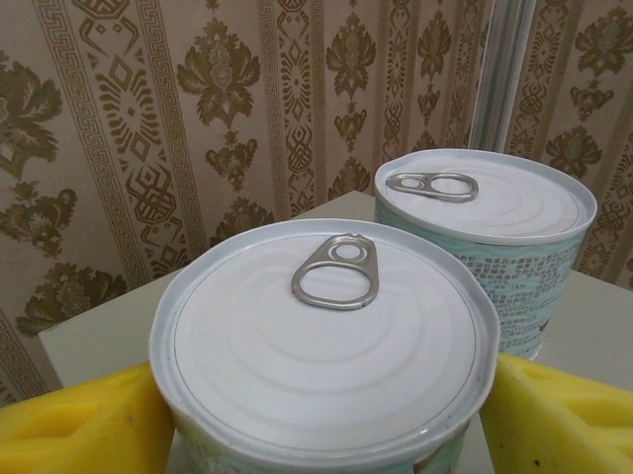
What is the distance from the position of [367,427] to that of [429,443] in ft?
0.033

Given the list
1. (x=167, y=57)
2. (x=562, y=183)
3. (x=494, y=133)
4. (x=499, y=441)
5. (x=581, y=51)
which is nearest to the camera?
(x=499, y=441)

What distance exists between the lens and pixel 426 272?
0.097 m

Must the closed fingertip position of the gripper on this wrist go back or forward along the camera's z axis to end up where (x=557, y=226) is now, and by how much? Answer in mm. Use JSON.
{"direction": "forward", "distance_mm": 23}

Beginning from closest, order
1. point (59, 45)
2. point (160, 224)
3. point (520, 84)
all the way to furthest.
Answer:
point (59, 45) < point (160, 224) < point (520, 84)

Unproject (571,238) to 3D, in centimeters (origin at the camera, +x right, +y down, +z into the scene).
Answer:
(7.4, 0.0, 11.3)

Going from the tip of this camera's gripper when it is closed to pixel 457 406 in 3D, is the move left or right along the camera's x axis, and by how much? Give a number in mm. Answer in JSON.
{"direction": "right", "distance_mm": 22}

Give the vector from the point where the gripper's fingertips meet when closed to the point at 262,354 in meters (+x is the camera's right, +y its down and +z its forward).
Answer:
(-0.013, -0.011, -0.018)

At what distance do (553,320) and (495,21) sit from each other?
0.484 meters

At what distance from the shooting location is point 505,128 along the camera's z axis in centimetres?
57.2

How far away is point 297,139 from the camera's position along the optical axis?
356 mm

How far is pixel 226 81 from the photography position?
0.287 m

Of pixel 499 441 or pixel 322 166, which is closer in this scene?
pixel 499 441

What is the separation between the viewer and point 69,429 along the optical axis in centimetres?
6.7

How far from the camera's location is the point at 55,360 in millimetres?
152

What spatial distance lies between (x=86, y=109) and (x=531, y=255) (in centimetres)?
25.0

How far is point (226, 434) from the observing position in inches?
2.44

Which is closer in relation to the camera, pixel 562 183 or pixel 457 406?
pixel 457 406

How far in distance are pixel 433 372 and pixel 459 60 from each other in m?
0.514

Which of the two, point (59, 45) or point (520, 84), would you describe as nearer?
point (59, 45)

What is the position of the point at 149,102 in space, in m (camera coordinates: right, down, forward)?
(-0.113, -0.090, 0.255)

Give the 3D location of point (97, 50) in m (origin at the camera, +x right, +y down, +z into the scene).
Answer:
(-0.131, -0.110, 0.224)

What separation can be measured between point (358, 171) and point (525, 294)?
328mm

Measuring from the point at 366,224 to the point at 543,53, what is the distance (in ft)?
1.782

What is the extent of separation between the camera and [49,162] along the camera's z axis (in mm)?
228

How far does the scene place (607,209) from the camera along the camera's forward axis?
1.702 ft

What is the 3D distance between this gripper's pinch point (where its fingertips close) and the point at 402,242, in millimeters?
41
